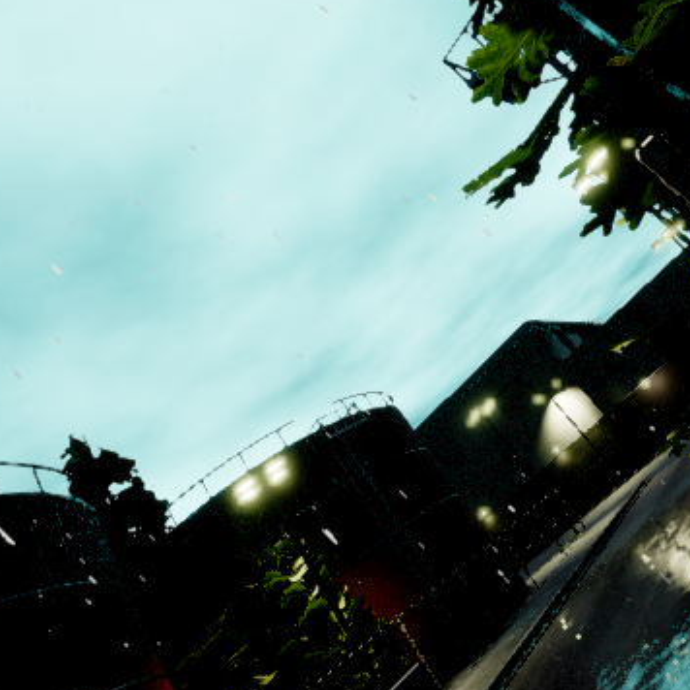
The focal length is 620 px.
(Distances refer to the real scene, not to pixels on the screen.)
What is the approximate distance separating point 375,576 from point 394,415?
9884mm

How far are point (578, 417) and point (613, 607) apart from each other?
139ft

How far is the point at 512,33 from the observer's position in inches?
102

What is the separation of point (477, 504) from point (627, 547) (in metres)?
40.0

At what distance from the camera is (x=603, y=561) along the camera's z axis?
81.1 feet

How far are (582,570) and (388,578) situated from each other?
8.60 metres

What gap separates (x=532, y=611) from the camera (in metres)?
27.3

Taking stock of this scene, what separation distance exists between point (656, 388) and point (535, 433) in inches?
464

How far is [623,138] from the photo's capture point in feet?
7.58

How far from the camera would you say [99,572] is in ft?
71.5

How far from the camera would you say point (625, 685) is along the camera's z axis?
10815 mm

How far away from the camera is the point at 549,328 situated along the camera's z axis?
206 ft

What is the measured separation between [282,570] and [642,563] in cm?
1431

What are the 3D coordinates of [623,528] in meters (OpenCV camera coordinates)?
(12.97, 8.26, 29.00)

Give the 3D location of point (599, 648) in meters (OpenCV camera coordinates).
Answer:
(5.61, 6.44, 14.07)

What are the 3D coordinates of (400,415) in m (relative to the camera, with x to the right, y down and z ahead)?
(3.58, 4.04, 38.48)

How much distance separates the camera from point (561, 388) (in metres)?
57.0

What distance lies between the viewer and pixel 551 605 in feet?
75.7
